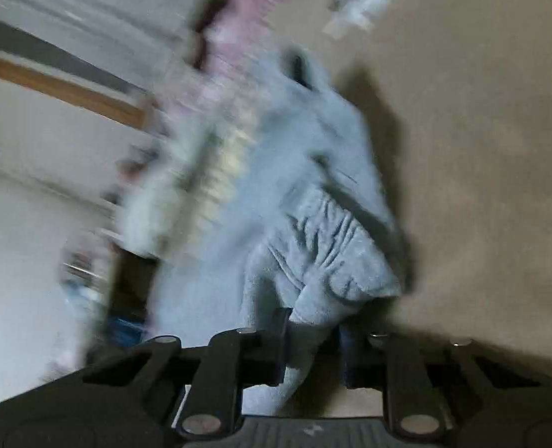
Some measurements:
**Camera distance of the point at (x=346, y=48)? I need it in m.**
About 0.296 m from the camera.

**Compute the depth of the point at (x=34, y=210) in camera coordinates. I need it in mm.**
Estimated at 2103 mm.

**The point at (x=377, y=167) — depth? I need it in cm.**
About 18.3 cm from the camera.

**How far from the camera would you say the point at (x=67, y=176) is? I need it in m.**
2.217 m, roughly.

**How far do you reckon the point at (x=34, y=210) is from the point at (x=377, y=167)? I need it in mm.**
Roughly 2545 mm in a straight line.

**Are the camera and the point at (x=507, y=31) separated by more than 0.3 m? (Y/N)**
N

